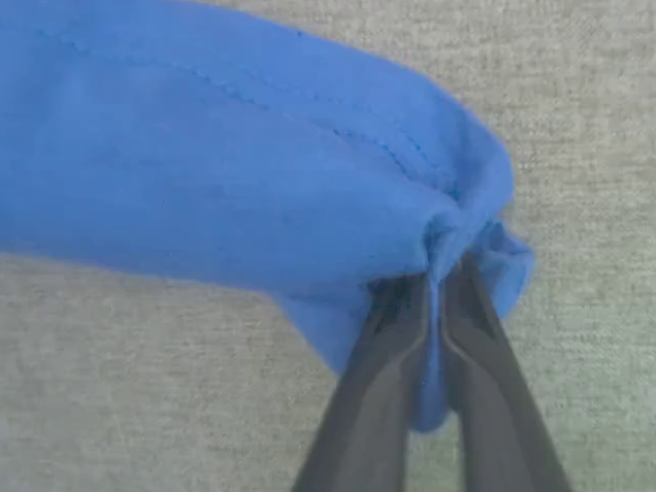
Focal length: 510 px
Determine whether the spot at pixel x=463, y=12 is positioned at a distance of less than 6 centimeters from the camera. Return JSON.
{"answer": false}

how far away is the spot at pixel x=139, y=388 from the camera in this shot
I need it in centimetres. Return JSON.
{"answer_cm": 11.8}

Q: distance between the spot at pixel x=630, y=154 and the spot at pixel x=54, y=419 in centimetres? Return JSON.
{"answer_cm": 13.4}

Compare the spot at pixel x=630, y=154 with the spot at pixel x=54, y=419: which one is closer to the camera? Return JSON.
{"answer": "spot at pixel x=630, y=154"}

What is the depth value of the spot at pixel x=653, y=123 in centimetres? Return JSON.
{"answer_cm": 8.5}

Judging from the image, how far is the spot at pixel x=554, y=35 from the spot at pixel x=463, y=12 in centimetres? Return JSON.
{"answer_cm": 1.8}

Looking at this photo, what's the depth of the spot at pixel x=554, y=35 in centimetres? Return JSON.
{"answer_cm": 8.8}

